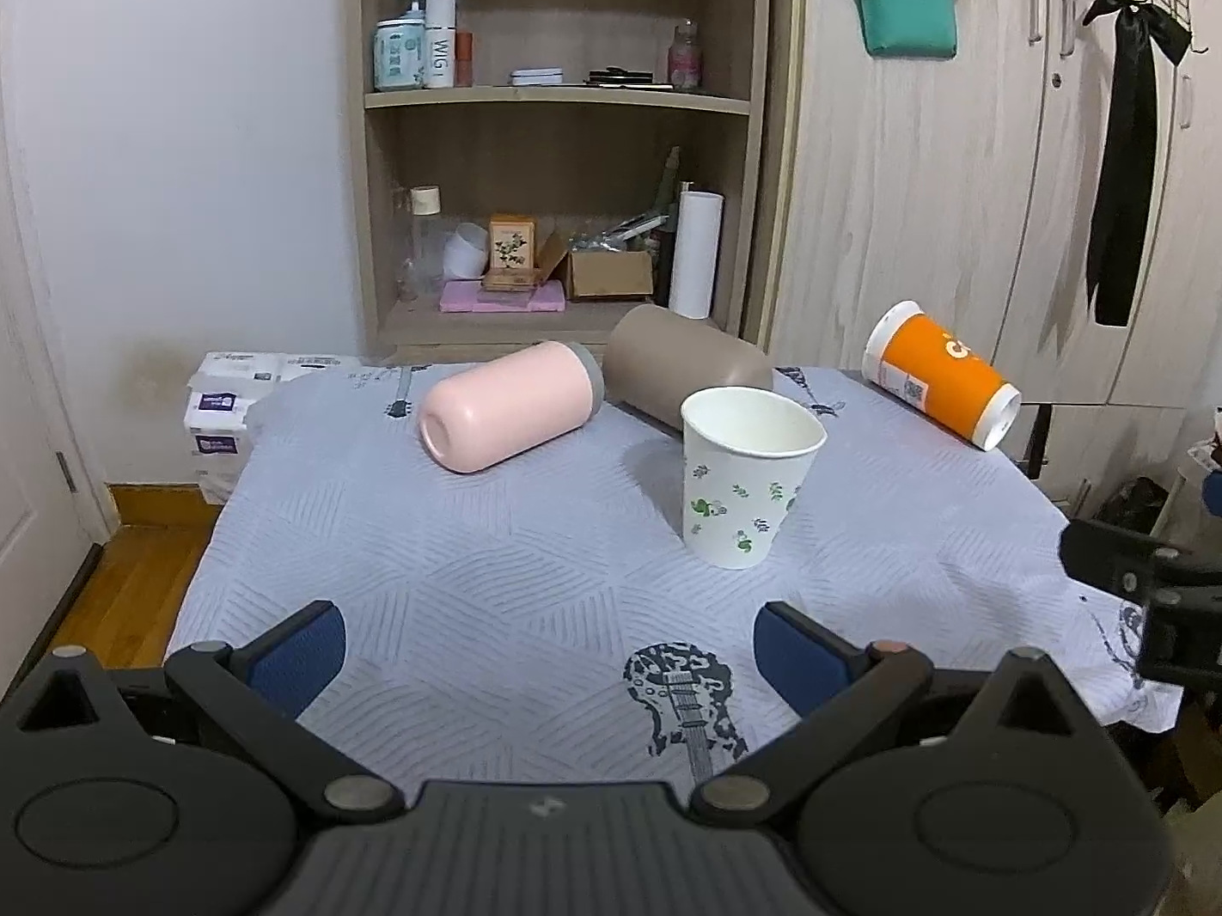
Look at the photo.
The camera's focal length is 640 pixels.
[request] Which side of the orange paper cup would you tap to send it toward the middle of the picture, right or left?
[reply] right
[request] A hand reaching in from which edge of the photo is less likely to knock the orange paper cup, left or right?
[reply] left
